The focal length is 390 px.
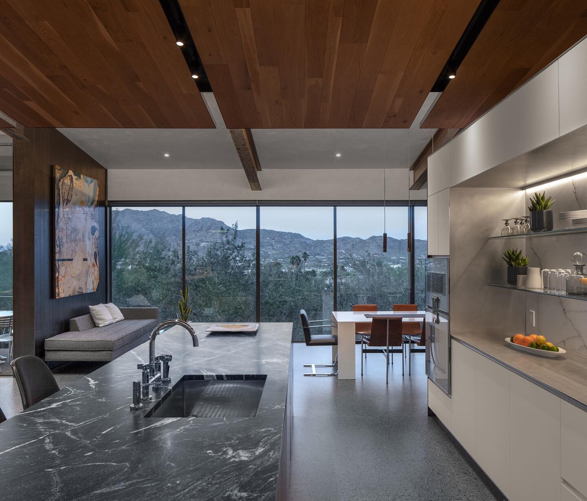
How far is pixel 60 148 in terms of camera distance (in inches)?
220

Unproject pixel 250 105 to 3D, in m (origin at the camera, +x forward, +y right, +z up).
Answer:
(2.78, -0.31, 1.03)

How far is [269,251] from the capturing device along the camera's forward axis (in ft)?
23.0

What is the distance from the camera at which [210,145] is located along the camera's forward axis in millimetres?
5906

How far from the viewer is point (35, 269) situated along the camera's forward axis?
5.06 meters

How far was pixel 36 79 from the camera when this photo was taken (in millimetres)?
2449

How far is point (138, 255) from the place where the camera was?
701 cm

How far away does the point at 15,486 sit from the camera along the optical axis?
101 cm

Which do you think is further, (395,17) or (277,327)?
(277,327)

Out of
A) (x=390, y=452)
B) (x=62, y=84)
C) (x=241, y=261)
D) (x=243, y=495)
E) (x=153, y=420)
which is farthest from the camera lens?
(x=241, y=261)

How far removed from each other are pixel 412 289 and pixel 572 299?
14.2 ft

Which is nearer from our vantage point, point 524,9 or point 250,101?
point 524,9

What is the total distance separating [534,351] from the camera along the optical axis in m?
2.43

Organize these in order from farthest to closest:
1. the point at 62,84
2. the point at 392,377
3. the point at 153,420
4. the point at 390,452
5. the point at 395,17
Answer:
the point at 392,377 > the point at 390,452 > the point at 62,84 > the point at 395,17 > the point at 153,420

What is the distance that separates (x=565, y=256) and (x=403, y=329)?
2926 millimetres

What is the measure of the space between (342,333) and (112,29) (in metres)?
3.93

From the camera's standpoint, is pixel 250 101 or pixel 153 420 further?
pixel 250 101

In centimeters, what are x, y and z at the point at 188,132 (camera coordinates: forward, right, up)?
(548, -148, 166)

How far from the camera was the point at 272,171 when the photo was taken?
22.7ft

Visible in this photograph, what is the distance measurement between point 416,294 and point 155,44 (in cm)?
587

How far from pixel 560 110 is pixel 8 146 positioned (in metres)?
6.11

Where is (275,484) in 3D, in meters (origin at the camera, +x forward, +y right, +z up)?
(1.03, -0.05, -0.62)

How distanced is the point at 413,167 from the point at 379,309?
2.56 metres
